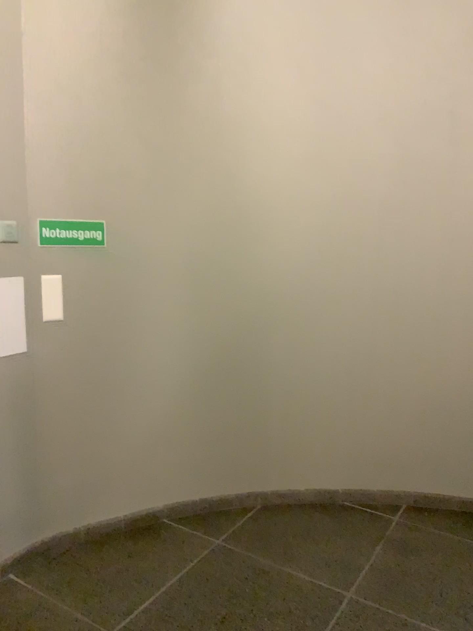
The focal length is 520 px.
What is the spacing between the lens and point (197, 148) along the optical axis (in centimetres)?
258

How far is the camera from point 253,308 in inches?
110

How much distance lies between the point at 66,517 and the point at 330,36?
270cm

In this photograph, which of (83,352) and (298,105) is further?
(298,105)

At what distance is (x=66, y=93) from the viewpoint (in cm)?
226

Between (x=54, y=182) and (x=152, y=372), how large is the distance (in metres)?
1.02

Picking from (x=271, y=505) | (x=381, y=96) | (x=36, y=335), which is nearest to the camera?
(x=36, y=335)

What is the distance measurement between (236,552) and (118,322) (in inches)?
48.2

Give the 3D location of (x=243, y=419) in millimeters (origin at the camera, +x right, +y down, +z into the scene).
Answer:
(46, 606, 2877)

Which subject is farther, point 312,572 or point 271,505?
point 271,505

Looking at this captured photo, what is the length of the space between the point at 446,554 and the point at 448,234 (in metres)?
1.60

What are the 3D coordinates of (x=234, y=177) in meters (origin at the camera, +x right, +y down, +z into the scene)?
(-0.01, -0.67, 2.66)

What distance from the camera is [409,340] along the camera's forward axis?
288 cm

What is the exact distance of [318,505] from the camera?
291 centimetres

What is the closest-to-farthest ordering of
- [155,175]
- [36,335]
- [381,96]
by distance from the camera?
1. [36,335]
2. [155,175]
3. [381,96]

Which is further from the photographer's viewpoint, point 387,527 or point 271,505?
point 271,505

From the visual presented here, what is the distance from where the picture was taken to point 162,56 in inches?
96.3

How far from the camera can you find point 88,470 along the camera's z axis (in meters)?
2.56

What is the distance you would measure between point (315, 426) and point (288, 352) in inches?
18.2

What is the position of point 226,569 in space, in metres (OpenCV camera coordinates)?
(-0.04, 1.17, 2.35)

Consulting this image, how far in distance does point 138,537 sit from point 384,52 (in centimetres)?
272

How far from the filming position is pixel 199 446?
2824 millimetres

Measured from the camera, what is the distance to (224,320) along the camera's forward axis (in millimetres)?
2764
